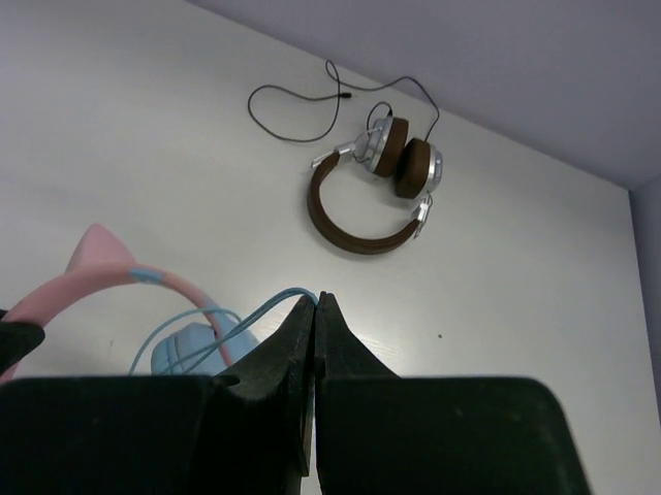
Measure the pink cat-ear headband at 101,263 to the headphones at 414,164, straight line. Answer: It comes to 376 mm.
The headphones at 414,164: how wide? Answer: Best guess: 189 mm.
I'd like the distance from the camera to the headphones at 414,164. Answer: The camera is 516 mm from the headphones at 414,164.
